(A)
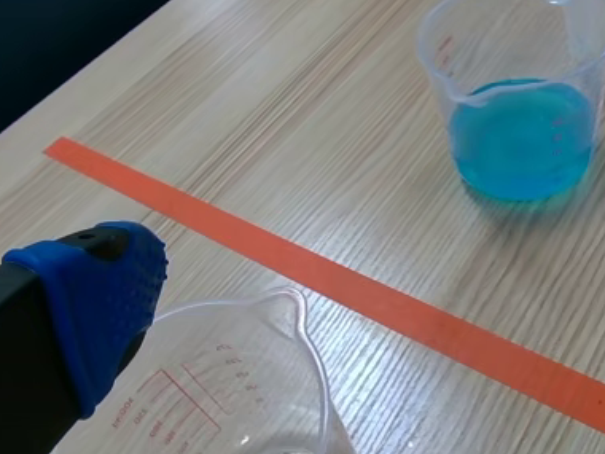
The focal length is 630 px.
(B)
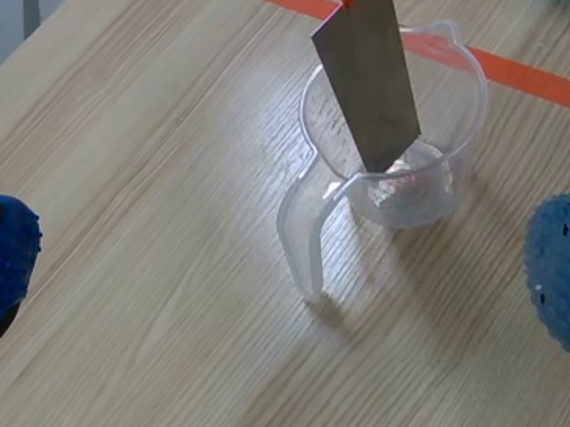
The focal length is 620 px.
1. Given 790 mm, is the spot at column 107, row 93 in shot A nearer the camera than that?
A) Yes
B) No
A) Yes
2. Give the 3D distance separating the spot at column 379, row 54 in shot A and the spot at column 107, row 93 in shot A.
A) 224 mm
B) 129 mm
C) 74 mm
A) 224 mm
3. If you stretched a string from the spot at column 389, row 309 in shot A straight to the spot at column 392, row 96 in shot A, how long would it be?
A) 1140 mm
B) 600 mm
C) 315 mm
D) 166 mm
D) 166 mm
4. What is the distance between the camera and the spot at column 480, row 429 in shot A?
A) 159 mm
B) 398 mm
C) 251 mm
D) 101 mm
C) 251 mm
